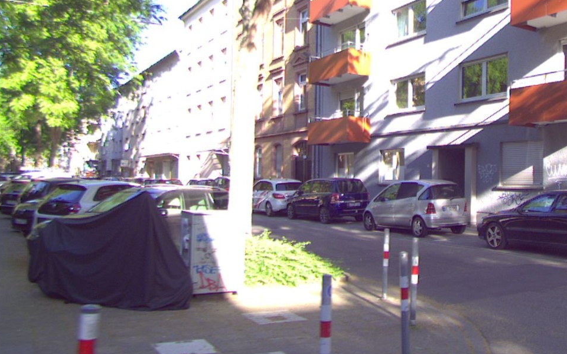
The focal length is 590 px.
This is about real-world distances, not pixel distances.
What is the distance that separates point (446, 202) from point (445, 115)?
5146mm

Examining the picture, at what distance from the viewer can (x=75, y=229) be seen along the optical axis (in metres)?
7.65

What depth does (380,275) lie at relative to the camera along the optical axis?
33.9 ft

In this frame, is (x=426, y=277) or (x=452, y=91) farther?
(x=452, y=91)

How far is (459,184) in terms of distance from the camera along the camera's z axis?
54.2ft

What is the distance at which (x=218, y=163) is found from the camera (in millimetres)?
43581

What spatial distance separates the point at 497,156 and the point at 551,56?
350cm

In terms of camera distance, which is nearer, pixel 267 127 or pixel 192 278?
pixel 192 278

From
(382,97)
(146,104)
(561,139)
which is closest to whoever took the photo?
(561,139)

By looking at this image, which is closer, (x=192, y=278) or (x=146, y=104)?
(x=192, y=278)

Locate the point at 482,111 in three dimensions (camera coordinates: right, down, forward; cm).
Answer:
(654, -210, 1857)

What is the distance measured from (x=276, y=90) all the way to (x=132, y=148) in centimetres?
3978

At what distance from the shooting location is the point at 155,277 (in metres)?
7.24

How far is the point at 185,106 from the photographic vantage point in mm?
50256

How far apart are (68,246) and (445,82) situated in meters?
15.7

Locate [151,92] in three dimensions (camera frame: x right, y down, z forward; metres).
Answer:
(-12.77, -8.03, 61.31)

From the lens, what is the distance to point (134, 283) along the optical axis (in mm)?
7314

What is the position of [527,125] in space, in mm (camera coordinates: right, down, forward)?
(7328, -1515, 16753)

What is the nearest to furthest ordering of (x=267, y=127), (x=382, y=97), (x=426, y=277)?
(x=426, y=277) < (x=382, y=97) < (x=267, y=127)

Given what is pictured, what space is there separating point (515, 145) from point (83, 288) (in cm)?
1392

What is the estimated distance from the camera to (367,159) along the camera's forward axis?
25.0m

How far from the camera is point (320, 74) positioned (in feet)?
86.8

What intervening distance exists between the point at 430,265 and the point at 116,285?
244 inches
